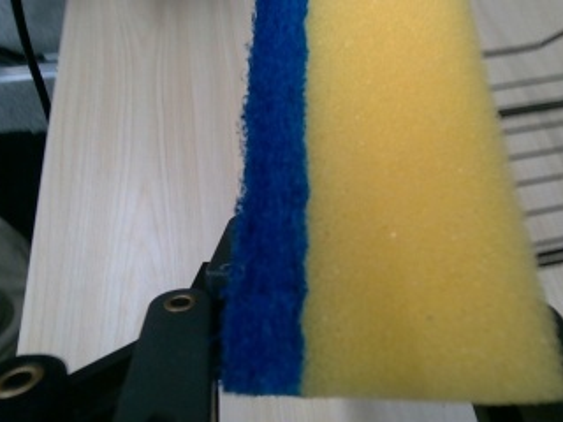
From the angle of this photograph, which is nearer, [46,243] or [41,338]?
[41,338]

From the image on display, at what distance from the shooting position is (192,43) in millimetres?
321

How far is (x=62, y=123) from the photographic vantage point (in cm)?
28.6

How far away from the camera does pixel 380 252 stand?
6.2 centimetres

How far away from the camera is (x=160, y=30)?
0.330 metres

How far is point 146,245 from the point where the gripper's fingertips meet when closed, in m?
0.161

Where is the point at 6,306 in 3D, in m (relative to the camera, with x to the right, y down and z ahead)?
(-0.228, 0.080, 0.320)

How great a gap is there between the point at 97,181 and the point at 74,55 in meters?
0.131

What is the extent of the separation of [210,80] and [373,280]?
27.6 centimetres

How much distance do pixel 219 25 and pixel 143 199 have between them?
0.571 ft

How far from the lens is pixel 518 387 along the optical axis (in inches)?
2.12

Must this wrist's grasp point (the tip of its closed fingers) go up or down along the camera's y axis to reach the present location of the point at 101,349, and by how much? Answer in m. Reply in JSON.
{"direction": "down", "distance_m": 0.070}

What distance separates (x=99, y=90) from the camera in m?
0.300

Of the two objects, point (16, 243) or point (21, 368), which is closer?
point (21, 368)

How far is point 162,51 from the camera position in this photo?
0.318 meters

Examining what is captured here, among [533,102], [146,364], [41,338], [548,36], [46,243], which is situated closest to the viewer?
[146,364]

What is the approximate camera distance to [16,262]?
324 mm

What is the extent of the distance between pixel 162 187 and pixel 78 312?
0.091m

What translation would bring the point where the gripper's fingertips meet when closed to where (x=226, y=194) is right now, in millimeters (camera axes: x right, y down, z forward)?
(-48, -18, 144)

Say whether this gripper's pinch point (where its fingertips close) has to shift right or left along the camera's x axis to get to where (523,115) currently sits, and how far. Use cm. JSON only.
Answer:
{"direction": "right", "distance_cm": 16.7}

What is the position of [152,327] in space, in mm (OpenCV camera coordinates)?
(-24, 22, 71)

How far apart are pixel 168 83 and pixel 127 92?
1.24 inches

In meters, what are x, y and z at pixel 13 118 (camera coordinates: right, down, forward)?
(-0.797, -0.275, 1.145)

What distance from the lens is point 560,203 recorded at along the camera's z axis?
0.243 meters

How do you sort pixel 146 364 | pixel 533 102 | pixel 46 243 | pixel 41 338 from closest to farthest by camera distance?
pixel 146 364 → pixel 41 338 → pixel 46 243 → pixel 533 102

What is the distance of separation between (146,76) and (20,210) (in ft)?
0.577

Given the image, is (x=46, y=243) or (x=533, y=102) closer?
(x=46, y=243)
